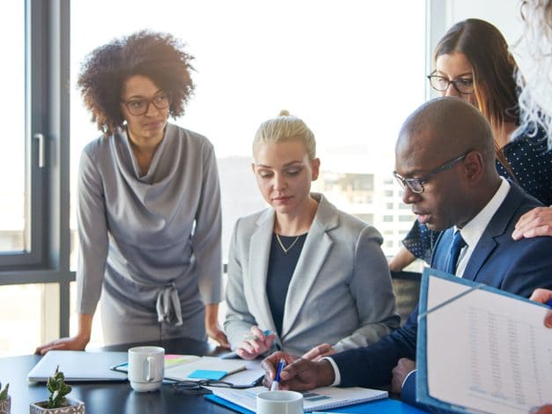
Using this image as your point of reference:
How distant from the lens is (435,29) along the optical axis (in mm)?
4649

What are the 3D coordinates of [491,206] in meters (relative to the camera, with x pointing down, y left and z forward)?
(0.00, -0.55, 1.89)

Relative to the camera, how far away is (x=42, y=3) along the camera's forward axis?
3.55 metres

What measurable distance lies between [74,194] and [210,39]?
3.58 feet

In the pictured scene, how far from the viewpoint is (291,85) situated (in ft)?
13.9

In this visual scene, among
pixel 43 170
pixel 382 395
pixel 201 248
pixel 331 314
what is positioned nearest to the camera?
pixel 382 395

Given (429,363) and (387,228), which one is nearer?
(429,363)

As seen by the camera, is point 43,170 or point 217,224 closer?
point 217,224

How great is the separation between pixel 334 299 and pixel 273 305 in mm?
216

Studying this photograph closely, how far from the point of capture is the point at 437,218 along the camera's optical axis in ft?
6.28

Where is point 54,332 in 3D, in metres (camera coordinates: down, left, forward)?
(0.60, 1.06, 3.57)

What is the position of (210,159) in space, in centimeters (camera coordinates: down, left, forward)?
(-18, 25, 289)

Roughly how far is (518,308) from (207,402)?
77cm

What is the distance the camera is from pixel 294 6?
421 centimetres

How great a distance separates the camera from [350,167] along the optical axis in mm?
4517

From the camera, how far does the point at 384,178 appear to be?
463 cm

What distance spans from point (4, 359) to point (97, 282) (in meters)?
0.61

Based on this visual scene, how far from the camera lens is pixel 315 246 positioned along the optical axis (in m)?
2.44

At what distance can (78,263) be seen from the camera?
2.71 metres

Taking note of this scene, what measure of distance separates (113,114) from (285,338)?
3.62 feet

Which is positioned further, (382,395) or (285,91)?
(285,91)

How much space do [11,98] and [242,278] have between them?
5.41 feet

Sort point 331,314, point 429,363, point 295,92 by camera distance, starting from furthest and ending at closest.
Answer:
point 295,92 > point 331,314 > point 429,363
